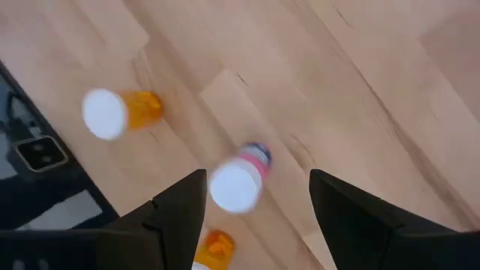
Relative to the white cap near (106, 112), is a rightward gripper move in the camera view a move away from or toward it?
away from

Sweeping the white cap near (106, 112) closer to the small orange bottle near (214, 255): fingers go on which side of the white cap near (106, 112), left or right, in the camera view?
left

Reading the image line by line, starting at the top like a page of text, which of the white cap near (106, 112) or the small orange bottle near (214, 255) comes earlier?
the white cap

